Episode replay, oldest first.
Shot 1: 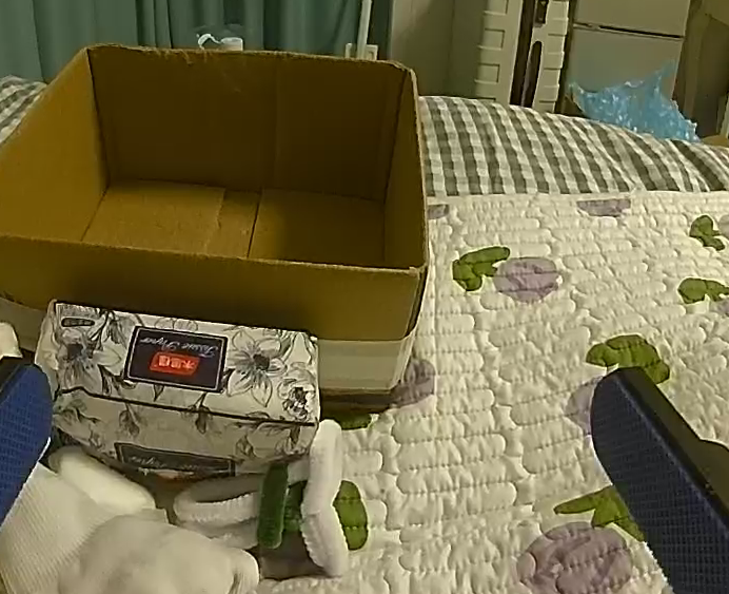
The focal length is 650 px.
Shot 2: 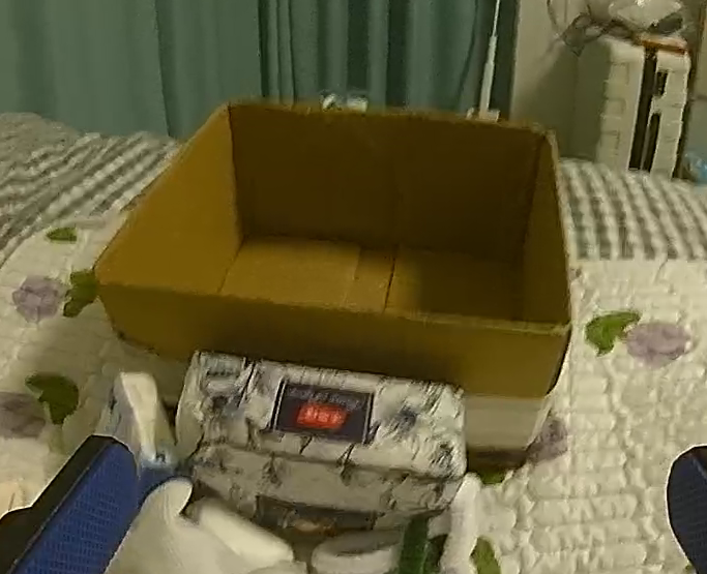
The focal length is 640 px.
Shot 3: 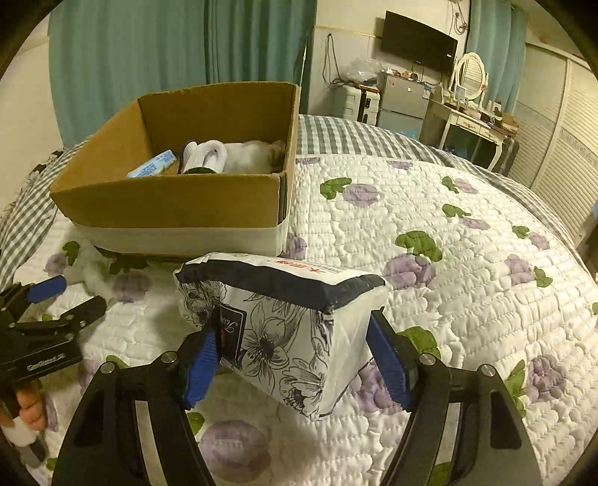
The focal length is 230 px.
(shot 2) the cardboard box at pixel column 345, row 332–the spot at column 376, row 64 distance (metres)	2.09
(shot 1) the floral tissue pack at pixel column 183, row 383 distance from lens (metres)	0.24
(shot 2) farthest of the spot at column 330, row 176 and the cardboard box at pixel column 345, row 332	spot at column 330, row 176
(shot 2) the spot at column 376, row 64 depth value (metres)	2.19
